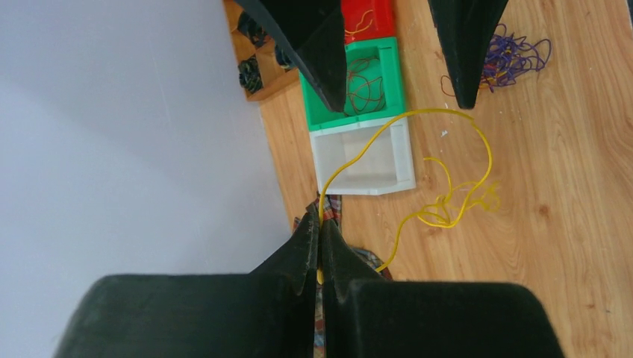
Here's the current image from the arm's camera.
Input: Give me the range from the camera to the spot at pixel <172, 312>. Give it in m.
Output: Its depth is about 0.032 m.
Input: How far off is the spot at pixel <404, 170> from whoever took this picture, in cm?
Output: It's 52.3 cm away.
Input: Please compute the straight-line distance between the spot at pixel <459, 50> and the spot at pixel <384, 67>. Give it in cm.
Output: Straight line: 39.8 cm.
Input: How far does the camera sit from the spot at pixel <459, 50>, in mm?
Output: Maybe 129 mm.
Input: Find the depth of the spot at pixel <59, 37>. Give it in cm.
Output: It's 59.1 cm away.
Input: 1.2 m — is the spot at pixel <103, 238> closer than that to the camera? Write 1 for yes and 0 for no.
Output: 1
